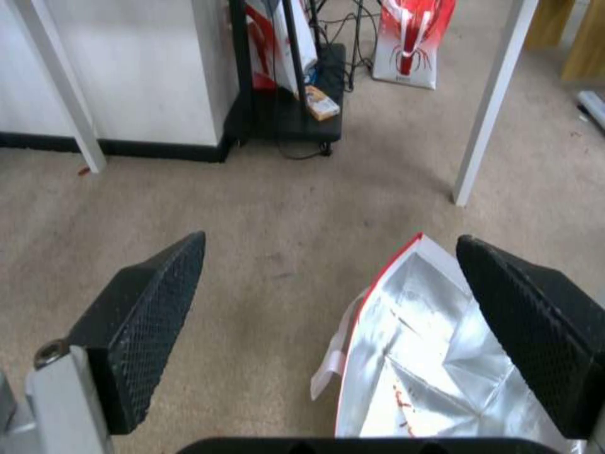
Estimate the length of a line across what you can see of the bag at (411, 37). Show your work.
Actual span ≈ 26.0 cm
Edge pixels: (379, 32), (439, 43)
Apparent span = √((439 - 379)² + (43 - 32)²) = 61 px
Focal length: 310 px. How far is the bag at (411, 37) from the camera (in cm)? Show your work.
Distance = focal length × actual span / apparent span = 310 × 26.0 / 61 = 132.1 cm
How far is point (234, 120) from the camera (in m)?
1.110
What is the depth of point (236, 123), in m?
1.100
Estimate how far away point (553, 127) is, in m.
1.213
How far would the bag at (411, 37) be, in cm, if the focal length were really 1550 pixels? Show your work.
Distance = focal length × actual span / apparent span = 1550 × 26.0 / 61 = 660.7 cm
